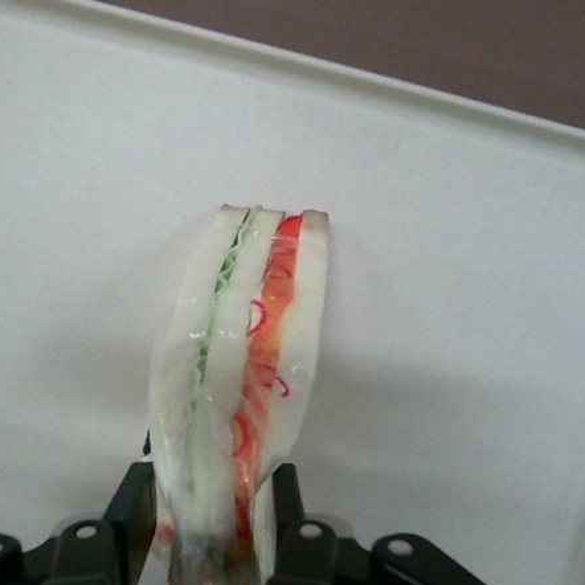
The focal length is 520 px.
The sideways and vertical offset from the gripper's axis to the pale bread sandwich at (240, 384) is 8 mm right and 38 mm up.
